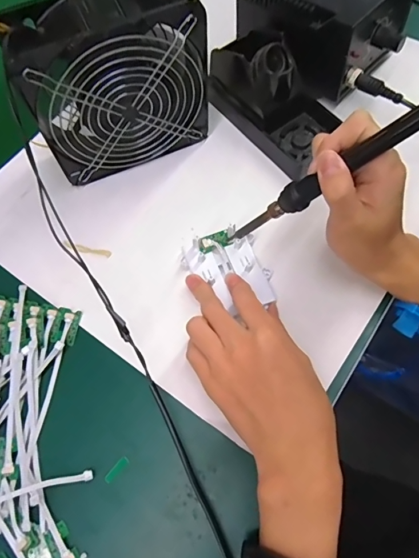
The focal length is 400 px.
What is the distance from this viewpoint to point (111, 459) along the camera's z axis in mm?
310

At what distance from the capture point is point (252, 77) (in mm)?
381

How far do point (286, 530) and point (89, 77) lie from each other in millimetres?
344

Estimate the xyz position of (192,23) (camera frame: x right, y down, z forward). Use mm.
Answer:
(-13, -191, 306)

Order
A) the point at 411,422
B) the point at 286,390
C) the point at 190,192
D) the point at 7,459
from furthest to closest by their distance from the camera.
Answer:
1. the point at 411,422
2. the point at 190,192
3. the point at 7,459
4. the point at 286,390

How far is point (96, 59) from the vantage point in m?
0.300

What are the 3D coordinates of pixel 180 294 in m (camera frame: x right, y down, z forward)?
(-0.026, 0.014, 0.362)

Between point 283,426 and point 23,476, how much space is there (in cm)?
19.9

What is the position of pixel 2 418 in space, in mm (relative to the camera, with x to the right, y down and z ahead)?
(-164, 111, 314)

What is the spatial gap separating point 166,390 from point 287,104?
0.297 meters

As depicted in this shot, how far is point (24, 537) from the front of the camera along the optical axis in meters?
0.282

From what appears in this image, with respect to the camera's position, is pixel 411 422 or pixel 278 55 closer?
pixel 278 55

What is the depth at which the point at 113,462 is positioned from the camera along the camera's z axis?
30.9cm

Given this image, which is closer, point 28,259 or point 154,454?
point 154,454

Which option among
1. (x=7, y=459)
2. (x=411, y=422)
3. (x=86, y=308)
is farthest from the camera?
(x=411, y=422)

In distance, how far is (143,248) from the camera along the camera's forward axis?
0.384 meters

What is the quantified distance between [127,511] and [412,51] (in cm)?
54.2

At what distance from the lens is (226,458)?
0.314 m

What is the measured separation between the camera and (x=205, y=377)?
0.297 m

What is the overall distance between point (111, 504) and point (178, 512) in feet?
0.166

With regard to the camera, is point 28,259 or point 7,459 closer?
point 7,459

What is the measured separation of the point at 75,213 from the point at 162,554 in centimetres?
29.9

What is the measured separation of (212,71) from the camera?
43.1cm
